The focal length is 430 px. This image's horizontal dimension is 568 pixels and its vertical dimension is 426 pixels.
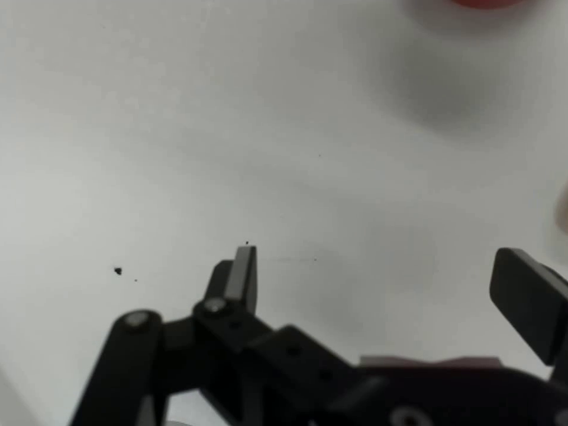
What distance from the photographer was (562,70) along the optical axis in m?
0.240

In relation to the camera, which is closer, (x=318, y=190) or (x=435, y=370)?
(x=435, y=370)

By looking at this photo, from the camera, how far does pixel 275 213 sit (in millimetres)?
276

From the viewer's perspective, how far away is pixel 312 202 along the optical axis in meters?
0.271

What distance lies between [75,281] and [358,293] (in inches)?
7.68

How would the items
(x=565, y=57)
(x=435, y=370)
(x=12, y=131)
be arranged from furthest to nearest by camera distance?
(x=12, y=131) → (x=565, y=57) → (x=435, y=370)

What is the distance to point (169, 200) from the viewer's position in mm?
280

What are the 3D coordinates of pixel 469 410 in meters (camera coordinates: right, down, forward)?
(0.036, 0.039, 0.085)

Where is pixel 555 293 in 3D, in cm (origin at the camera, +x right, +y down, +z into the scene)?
(7.9, 2.3, 12.6)

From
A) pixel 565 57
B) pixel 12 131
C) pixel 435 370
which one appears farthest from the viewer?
pixel 12 131

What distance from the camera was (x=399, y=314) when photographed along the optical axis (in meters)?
0.288

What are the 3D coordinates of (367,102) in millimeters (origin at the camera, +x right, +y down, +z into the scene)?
(49, -64, 253)

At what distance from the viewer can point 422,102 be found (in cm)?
25.0

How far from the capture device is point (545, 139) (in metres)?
0.250

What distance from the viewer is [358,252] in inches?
10.94

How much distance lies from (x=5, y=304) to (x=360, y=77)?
0.291 meters

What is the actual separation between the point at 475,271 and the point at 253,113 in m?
0.171

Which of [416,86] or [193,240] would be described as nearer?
[416,86]

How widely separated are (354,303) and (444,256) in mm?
66

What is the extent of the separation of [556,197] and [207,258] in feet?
0.723

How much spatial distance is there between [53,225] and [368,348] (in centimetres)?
22.9

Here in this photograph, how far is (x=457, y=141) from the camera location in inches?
10.01

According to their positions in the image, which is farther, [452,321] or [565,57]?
[452,321]
